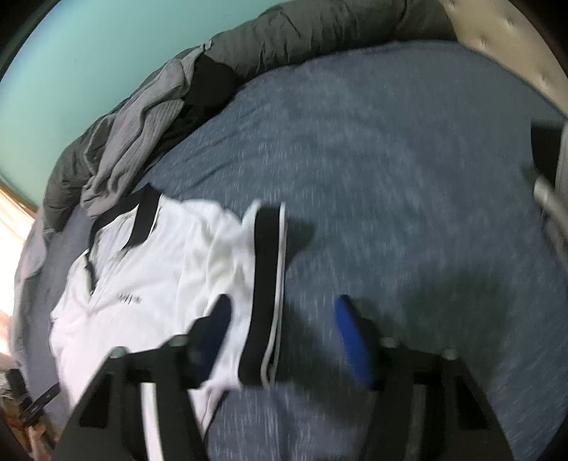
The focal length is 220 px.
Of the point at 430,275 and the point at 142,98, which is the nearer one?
the point at 430,275

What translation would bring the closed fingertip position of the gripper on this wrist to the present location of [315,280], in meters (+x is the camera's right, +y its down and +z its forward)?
(0.021, -0.008, 0.026)

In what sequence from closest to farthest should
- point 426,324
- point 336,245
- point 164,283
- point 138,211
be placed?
point 426,324, point 336,245, point 164,283, point 138,211

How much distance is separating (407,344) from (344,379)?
0.045 metres

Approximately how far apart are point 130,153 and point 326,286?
1.650 ft

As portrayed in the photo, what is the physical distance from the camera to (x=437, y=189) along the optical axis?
14.9 cm

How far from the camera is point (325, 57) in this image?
38.6cm

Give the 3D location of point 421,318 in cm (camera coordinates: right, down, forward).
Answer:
(8.8, 5.0, 11.2)

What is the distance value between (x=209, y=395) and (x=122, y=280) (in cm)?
20.4

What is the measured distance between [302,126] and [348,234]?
0.179 metres

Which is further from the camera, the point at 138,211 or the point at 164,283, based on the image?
the point at 138,211

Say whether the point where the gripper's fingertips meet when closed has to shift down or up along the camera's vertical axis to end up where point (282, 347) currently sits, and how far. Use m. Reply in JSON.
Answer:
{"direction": "down", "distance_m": 0.038}

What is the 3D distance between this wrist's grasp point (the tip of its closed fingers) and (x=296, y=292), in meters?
0.028

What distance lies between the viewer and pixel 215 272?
0.565 ft

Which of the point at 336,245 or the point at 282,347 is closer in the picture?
the point at 282,347

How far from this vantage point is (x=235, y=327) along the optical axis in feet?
0.467

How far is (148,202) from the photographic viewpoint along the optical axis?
289 mm

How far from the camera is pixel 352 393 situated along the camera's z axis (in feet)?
0.350

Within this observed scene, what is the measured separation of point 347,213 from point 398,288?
0.074m

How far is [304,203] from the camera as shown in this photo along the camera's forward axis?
0.194 metres

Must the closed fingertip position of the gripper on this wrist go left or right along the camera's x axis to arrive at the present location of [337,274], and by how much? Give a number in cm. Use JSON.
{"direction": "right", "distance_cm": 3.7}

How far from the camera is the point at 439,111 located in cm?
18.8

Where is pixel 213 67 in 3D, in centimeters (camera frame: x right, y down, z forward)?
(-18.1, -44.5, 39.9)

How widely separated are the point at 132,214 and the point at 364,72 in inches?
19.38

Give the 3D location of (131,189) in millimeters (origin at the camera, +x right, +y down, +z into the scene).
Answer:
(-339, -116, 386)

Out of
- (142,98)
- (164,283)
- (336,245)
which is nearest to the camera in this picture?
(336,245)

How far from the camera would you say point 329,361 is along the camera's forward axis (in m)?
0.123
